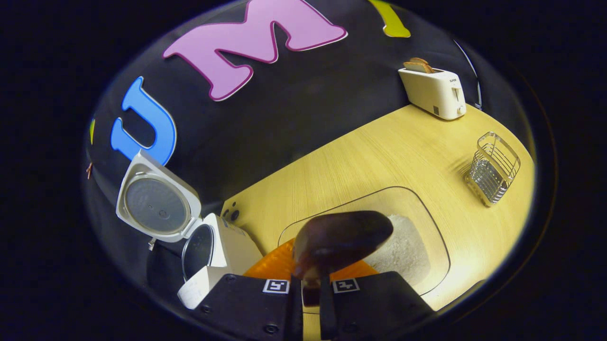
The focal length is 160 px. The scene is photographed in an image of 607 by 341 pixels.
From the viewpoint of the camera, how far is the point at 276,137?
0.404 meters

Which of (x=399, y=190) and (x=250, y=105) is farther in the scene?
(x=250, y=105)

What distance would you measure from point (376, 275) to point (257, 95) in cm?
38.1

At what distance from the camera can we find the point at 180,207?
269 millimetres

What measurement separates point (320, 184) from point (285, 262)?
31.7cm

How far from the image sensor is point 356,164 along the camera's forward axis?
37.8cm

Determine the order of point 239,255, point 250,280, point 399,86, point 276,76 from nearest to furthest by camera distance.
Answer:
1. point 250,280
2. point 239,255
3. point 276,76
4. point 399,86

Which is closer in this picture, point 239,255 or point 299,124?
point 239,255

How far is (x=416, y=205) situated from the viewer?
0.221 meters

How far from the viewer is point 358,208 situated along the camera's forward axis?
11.56 inches

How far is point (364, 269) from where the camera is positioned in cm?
7.6

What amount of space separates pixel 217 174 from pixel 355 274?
1.623 ft

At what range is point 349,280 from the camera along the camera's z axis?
0.206 feet

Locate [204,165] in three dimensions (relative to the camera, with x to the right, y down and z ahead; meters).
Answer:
(-0.309, -0.034, 0.396)

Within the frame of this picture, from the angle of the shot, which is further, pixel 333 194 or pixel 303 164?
pixel 303 164

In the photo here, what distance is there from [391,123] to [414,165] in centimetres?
20.1

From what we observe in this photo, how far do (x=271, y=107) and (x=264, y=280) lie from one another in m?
0.366

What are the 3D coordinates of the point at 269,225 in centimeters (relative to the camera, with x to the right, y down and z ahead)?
(-9.8, 15.7, 39.5)

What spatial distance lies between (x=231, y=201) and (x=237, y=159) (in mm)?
255

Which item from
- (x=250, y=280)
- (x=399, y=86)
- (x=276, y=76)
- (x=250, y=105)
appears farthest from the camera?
(x=399, y=86)

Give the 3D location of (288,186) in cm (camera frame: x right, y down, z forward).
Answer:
(-5.0, 4.0, 46.4)

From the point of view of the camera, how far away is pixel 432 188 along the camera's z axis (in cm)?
21.8

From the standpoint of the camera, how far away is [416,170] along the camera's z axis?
26.3 centimetres
